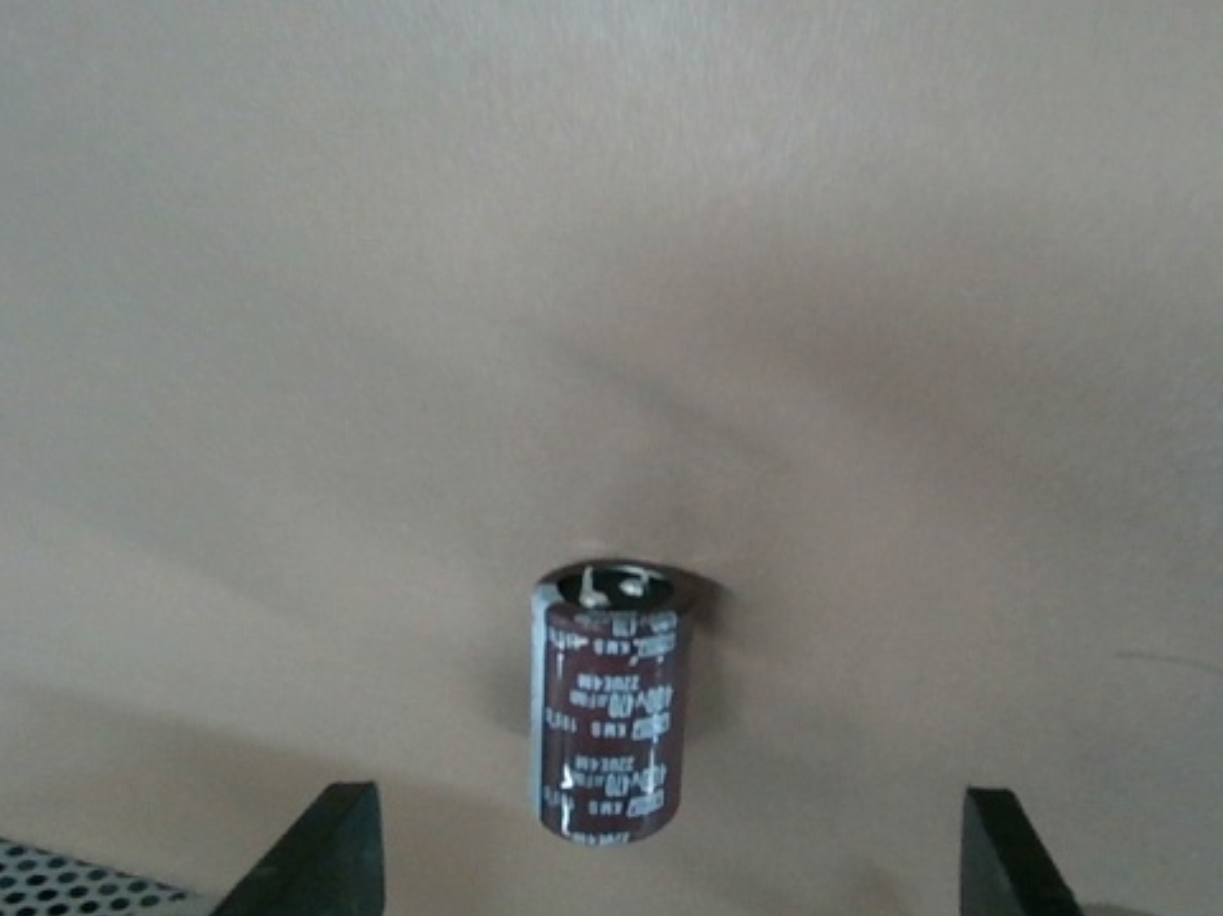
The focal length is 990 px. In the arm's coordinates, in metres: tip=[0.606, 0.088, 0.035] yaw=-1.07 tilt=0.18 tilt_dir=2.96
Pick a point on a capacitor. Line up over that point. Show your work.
Capacitor: pixel (614, 624)
Spot straight below the gripper: (705, 724)
Gap right in the picture ≈ -0.012 m
Gap up in the picture ≈ 0.033 m
Picture right, in the arm's axes = (cos(yaw), sin(yaw)) = (cos(-1.07), sin(-1.07)) = (0.480, -0.877)
Picture up, in the arm's axes = (-sin(yaw), cos(yaw)) = (0.877, 0.480)
Move = gap right × picture right + gap up × picture up = -0.012 × (0.480, -0.877) + 0.033 × (0.877, 0.480) = (0.023, 0.026) m
Goal = tip + move = (0.606, 0.088) + (0.023, 0.026) = (0.629, 0.114) m
Distance to move = √(0.023² + 0.026²) = 0.035 m
Lined up already (within 0.02 m)? 0.035 ≥ 0.02, so no
